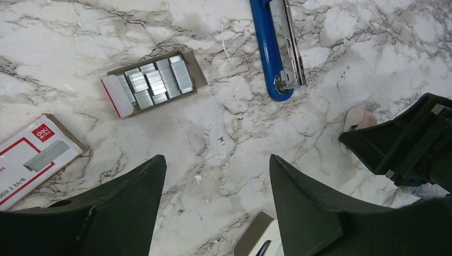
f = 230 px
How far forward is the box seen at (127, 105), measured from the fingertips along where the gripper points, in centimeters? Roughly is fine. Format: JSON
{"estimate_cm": 5}
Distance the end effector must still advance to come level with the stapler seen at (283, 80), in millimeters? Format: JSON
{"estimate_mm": 127}
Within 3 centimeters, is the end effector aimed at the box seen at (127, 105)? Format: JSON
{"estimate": false}
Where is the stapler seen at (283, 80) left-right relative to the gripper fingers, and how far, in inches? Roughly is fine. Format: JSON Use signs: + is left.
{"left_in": -3}
